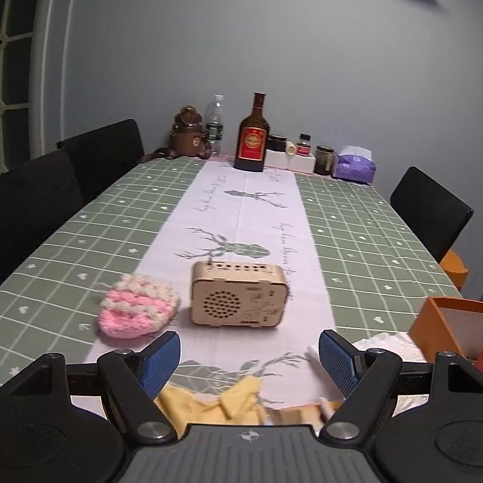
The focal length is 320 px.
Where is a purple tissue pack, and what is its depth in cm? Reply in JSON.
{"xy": [354, 165], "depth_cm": 105.2}
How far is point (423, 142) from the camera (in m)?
1.069
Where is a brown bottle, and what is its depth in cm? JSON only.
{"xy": [253, 132], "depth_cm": 93.7}
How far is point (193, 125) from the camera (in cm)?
101.5
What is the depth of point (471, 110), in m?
0.973
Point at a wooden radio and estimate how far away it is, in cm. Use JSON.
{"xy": [229, 294], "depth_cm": 36.8}
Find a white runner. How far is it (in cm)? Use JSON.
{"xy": [232, 213], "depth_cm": 69.4}
